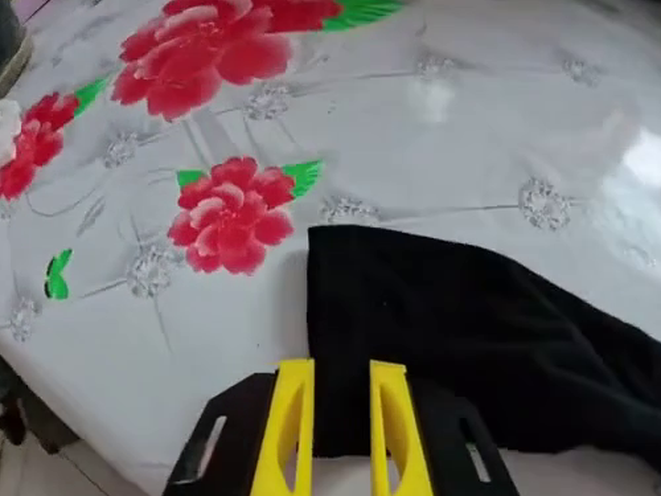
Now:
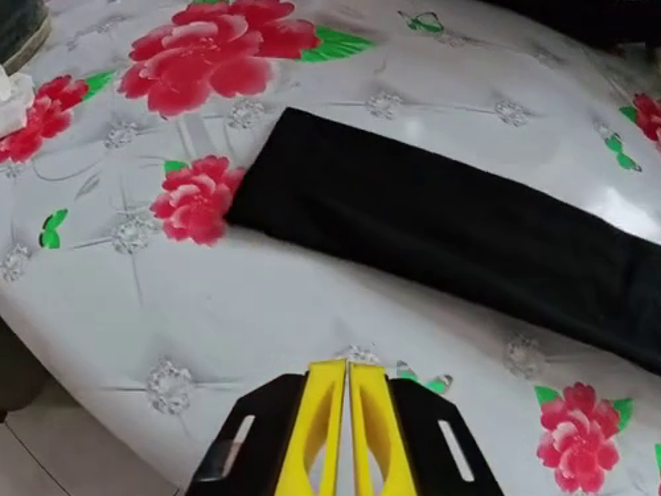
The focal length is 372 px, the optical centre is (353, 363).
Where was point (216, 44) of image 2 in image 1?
[218, 27]
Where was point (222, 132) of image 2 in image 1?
[243, 128]
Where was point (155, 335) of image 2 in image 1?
[197, 397]
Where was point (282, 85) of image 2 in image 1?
[306, 61]
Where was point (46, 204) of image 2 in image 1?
[48, 245]
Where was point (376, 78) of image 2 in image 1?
[419, 42]
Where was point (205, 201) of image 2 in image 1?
[234, 216]
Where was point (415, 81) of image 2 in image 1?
[466, 41]
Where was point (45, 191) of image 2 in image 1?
[45, 229]
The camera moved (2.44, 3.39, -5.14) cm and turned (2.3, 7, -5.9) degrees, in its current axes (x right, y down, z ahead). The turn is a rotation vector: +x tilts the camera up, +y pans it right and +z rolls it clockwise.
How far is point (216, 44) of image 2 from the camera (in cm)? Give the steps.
In image 1: (218, 27)
Lens distortion: too large to triangulate
Depth ≈ 27.2 cm
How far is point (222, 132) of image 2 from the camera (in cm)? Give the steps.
In image 1: (243, 128)
Lens distortion: too large to triangulate
Depth ≈ 25.6 cm
